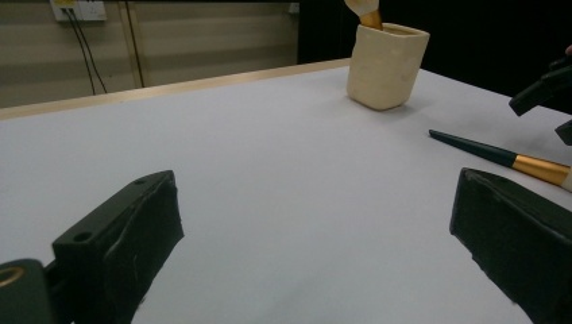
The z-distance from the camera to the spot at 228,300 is 18.1 centimetres.
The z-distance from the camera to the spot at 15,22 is 103.6 centimetres.
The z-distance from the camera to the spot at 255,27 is 164.7 centimetres.
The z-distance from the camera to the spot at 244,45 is 165.9 centimetres.
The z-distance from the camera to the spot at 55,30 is 111.2 centimetres.
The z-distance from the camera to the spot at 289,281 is 19.4 centimetres.
